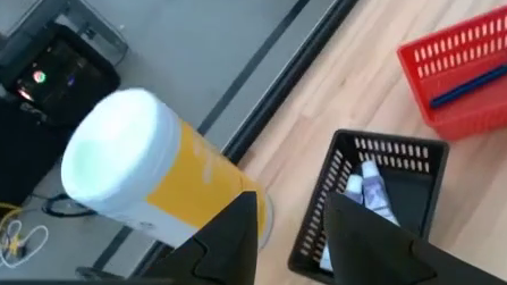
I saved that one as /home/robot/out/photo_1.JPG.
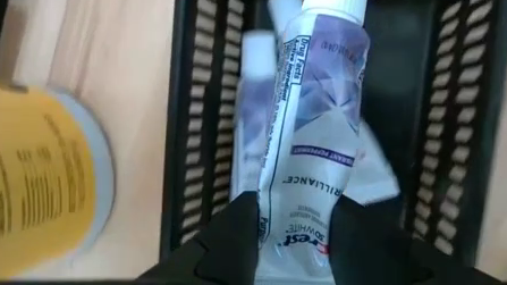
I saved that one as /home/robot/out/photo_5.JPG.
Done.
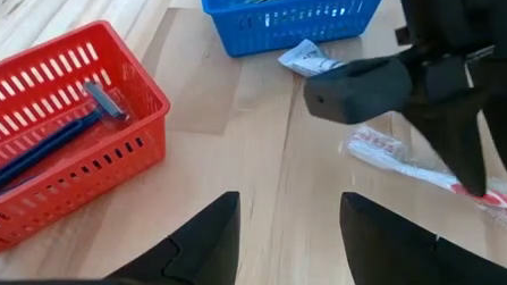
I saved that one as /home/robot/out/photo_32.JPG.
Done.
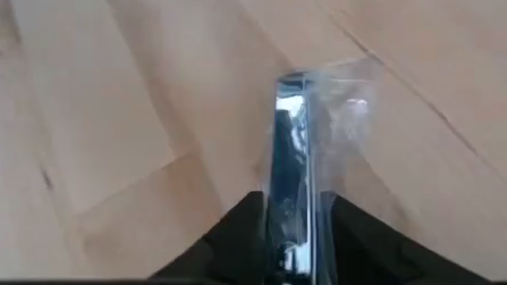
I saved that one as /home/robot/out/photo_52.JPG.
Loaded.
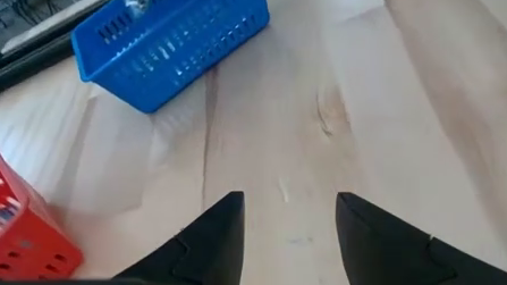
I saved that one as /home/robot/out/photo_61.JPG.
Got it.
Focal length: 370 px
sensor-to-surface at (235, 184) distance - 209 mm
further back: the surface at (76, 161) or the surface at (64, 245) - The surface at (76, 161)
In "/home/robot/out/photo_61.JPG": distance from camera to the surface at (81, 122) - 339 mm
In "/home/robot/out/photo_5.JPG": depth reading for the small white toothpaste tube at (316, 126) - 104 mm
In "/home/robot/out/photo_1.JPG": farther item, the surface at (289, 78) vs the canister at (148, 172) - The surface at (289, 78)
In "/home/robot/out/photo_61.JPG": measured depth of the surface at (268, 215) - 186 mm
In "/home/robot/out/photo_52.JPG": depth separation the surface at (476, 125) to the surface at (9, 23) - 57 mm
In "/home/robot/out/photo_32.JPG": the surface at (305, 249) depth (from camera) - 225 mm
